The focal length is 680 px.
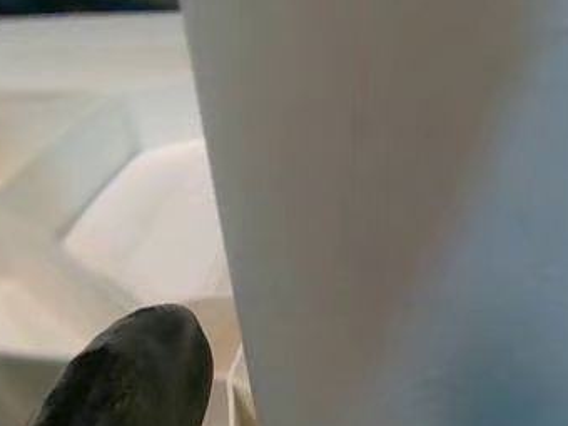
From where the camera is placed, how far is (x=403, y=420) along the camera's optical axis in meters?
0.057

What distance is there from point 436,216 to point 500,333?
12 mm

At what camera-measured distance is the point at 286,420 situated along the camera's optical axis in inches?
2.56

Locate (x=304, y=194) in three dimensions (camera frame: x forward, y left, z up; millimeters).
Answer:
(51, -2, 1)

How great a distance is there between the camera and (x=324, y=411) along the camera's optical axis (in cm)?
6.0

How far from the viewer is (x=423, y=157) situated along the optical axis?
0.049 m

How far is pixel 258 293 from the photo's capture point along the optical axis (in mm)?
58

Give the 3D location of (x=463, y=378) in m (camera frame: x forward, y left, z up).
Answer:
(0.055, -0.015, -0.014)

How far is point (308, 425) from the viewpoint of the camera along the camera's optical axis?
2.46 inches

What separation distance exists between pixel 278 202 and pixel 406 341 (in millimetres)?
15

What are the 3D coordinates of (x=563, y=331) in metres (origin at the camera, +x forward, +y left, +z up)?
(0.057, -0.024, -0.010)

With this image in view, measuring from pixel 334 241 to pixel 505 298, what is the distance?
0.048ft

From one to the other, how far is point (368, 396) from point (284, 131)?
0.024 meters

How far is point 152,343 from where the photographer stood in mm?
74

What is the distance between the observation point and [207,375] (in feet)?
0.275

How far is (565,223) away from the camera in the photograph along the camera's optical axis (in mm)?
53
